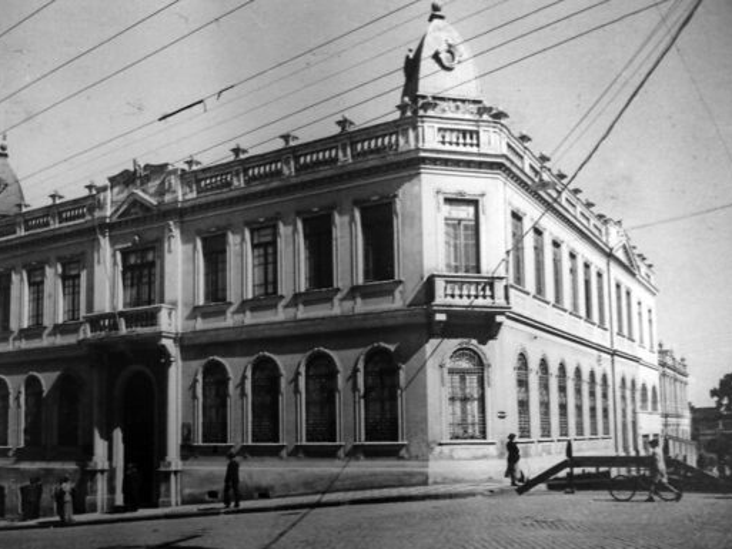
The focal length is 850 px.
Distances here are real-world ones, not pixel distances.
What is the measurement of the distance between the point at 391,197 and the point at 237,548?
1049 cm

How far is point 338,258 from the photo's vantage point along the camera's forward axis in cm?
2208

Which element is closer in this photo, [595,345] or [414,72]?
[414,72]

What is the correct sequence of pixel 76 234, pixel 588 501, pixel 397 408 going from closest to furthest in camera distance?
pixel 588 501 < pixel 397 408 < pixel 76 234

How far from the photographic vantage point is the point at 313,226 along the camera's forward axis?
74.7 ft

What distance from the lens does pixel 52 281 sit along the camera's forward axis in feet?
92.0

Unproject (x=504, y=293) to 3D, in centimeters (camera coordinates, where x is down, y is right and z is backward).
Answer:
(45, 339, -2097)

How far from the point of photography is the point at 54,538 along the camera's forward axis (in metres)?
18.2

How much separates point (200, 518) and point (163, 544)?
4.79 meters

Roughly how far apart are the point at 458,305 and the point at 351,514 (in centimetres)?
599

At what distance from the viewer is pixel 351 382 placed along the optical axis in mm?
21560

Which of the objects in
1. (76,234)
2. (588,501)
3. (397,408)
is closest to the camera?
(588,501)

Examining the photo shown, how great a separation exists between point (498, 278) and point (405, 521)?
755 cm

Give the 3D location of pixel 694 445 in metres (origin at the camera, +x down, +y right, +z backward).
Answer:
(5.30, 10.16, -26.63)

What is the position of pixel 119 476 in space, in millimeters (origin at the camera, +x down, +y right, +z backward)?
(6078, -7405, -25347)

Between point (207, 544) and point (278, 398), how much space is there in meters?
8.83

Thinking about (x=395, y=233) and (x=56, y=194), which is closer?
(x=395, y=233)

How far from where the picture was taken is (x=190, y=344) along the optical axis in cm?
2467

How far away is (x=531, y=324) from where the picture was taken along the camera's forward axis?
23171 mm

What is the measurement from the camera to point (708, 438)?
19.1 m

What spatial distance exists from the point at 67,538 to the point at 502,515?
30.7ft

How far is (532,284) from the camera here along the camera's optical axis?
23.8m
